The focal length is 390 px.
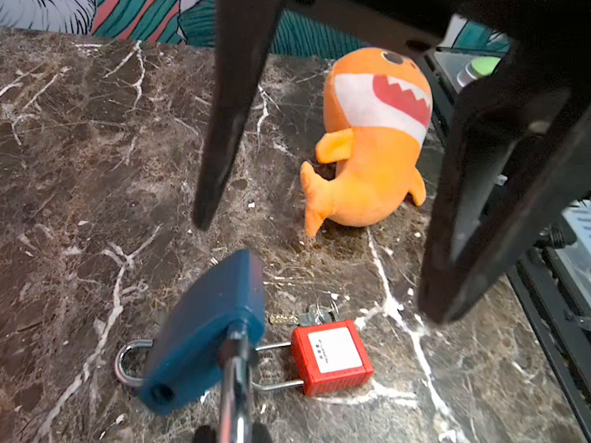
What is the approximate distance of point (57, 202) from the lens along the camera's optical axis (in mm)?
337

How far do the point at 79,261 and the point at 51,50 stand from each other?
1.230 ft

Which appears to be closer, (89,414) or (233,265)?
(233,265)

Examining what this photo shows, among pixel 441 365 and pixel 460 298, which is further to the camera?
pixel 441 365

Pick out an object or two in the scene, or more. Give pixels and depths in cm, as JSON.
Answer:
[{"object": "orange plush shark", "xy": [369, 136], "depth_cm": 38.2}, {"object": "blue padlock", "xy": [198, 335], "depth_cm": 10.5}, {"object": "red padlock", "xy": [332, 359], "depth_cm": 27.5}]

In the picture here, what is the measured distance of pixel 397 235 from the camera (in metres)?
0.394

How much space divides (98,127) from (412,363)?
1.259 feet

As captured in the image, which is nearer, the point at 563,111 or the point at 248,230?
the point at 563,111

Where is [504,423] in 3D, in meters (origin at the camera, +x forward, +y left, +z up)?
(0.293, -0.137, -0.127)

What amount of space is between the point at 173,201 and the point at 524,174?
31.8 cm

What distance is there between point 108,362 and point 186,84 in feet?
1.202

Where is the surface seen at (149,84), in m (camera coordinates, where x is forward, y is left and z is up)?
(0.496, 0.196, 0.170)

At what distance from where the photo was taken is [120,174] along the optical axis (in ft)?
1.240

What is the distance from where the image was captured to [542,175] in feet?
0.315

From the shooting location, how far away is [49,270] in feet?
0.958

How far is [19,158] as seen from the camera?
0.364 m

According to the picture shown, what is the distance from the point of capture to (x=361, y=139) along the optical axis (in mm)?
384

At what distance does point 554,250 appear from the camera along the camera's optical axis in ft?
1.365
